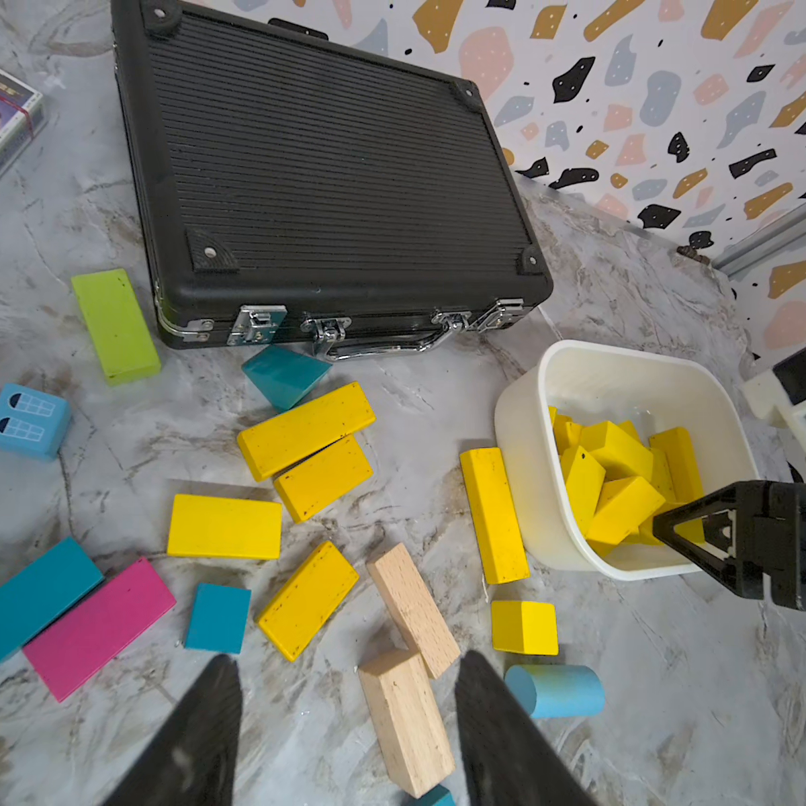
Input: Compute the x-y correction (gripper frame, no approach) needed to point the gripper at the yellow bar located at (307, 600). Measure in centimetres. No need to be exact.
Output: Left by 2 centimetres, then down by 11 centimetres
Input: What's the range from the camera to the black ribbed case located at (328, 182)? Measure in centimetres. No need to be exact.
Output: 29 centimetres
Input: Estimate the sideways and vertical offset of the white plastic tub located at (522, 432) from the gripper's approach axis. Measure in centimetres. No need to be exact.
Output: Right by 13 centimetres, then down by 7 centimetres
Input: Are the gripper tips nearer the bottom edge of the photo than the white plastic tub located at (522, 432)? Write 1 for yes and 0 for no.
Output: 1
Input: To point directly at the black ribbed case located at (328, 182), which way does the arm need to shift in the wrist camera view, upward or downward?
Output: Up
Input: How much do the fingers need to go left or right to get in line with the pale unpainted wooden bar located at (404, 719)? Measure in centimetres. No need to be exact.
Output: Right by 3 centimetres
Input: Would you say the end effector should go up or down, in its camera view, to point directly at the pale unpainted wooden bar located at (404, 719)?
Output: Down
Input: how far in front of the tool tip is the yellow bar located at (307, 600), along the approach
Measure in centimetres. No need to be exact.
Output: 12 centimetres
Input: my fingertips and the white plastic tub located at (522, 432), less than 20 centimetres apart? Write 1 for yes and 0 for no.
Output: 0
